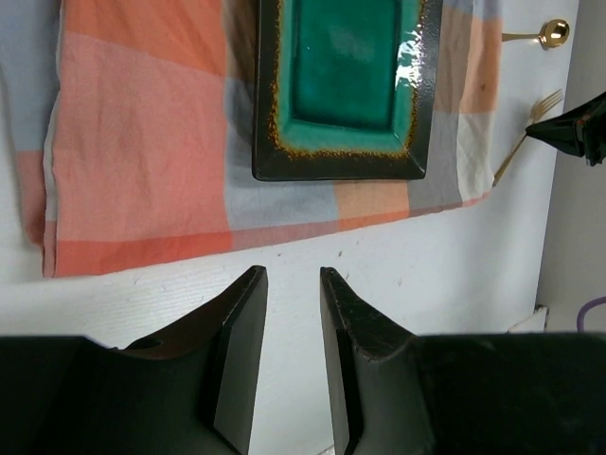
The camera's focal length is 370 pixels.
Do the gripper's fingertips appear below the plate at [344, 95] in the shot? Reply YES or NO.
YES
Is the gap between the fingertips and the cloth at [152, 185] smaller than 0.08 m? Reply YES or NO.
NO
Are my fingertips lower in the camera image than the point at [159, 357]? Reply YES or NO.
NO
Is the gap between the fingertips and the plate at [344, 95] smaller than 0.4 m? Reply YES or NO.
YES
